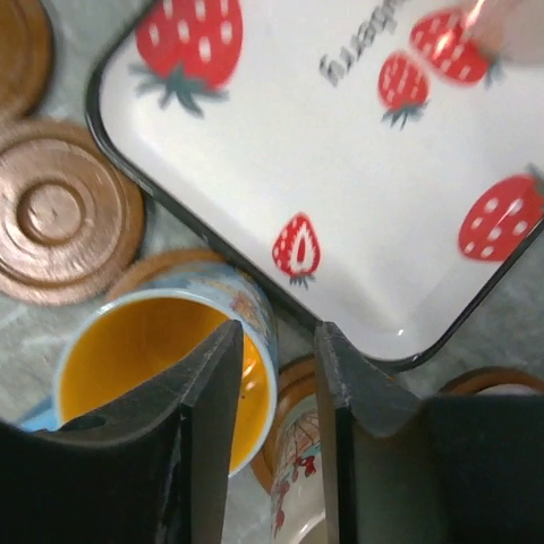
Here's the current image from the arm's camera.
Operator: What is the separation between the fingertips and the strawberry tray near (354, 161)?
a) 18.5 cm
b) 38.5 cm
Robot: a)
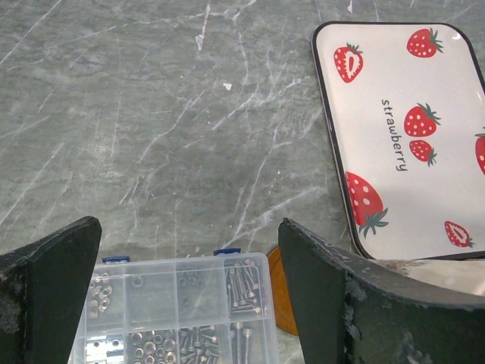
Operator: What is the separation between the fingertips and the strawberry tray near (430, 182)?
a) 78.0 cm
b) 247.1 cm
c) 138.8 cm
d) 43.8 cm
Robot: d)
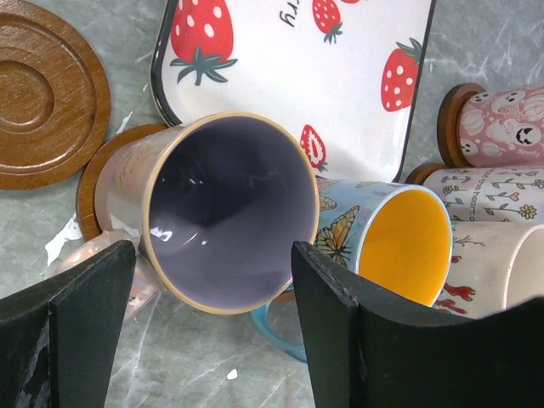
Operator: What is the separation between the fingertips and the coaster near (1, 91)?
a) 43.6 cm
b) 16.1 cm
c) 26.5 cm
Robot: b)
